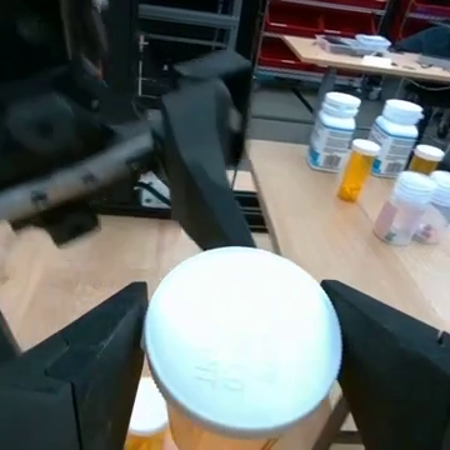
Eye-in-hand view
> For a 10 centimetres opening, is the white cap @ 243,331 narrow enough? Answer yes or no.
yes
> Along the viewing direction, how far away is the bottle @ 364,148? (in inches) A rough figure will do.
16 inches
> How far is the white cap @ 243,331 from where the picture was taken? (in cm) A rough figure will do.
9 centimetres
